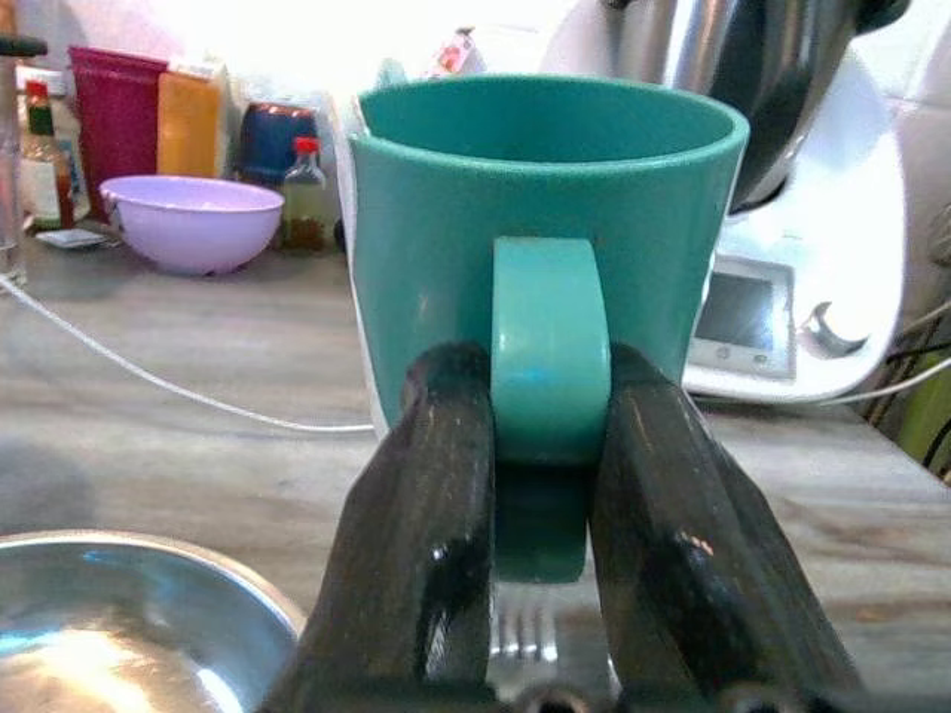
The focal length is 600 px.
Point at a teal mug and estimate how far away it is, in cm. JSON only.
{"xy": [537, 214], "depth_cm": 8.9}
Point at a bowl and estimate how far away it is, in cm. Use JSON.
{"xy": [196, 226], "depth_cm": 46.8}
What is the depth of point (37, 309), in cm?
39.2
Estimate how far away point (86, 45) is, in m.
0.632
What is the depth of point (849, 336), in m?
0.398
